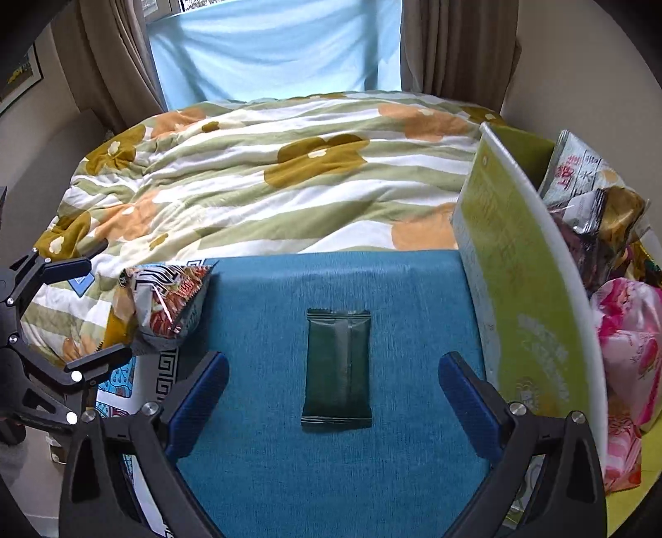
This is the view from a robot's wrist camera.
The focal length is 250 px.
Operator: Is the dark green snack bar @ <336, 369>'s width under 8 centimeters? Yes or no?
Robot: Yes
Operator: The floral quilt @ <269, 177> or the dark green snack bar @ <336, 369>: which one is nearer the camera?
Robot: The dark green snack bar
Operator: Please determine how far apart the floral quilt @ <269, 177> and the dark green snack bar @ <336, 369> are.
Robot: 53 centimeters
